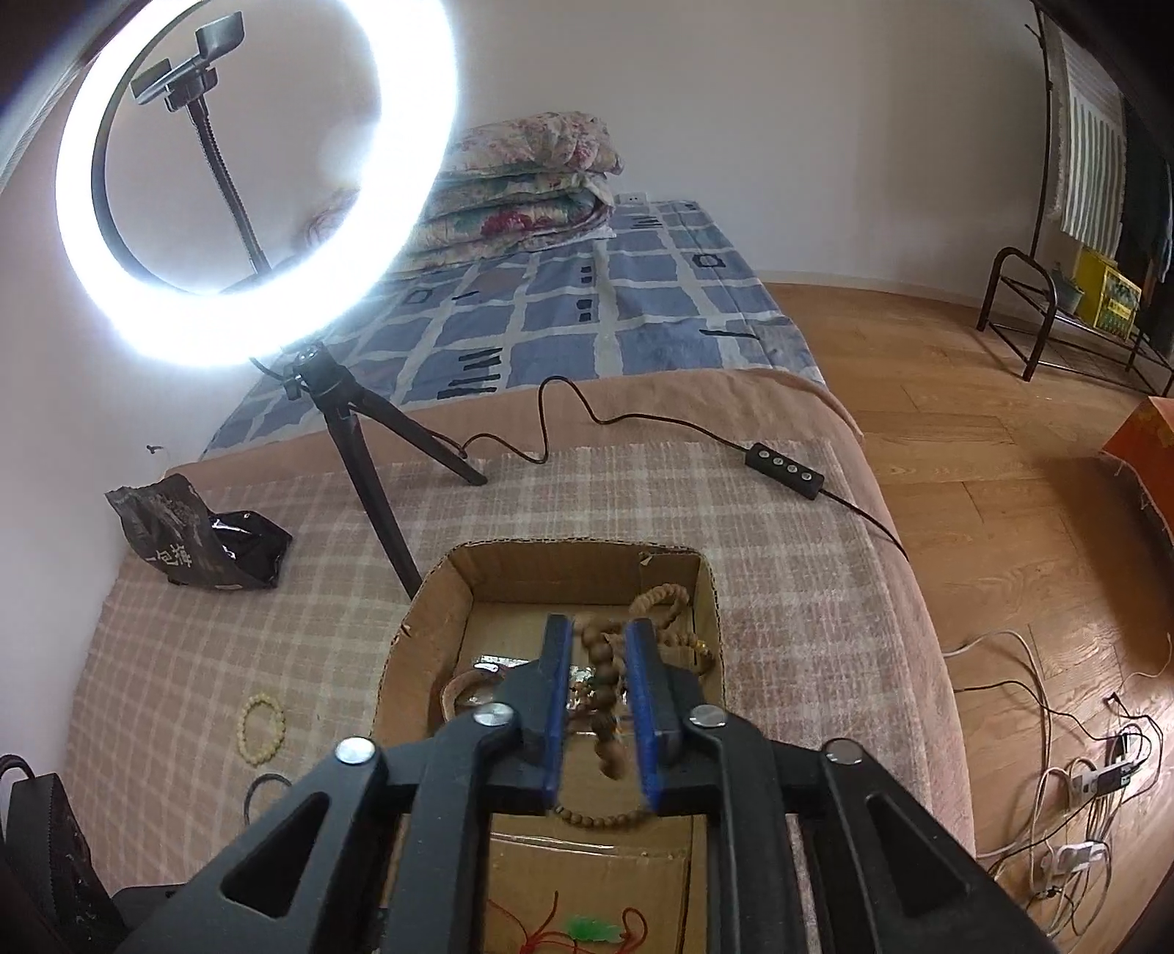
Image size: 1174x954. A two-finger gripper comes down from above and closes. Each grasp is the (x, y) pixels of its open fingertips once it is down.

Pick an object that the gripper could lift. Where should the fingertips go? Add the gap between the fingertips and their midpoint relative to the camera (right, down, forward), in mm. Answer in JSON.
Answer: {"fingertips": [[746, 445], [826, 499]], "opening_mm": 87, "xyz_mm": [164, -33, 355]}

